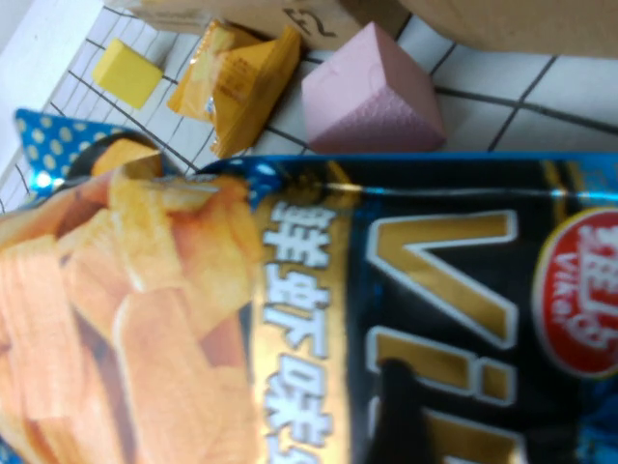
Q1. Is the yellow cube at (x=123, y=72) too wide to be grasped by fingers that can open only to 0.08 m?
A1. No

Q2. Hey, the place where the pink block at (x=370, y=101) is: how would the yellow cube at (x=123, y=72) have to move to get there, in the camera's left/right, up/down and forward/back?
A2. Right: 0.156 m; down: 0.081 m; back: 0.244 m

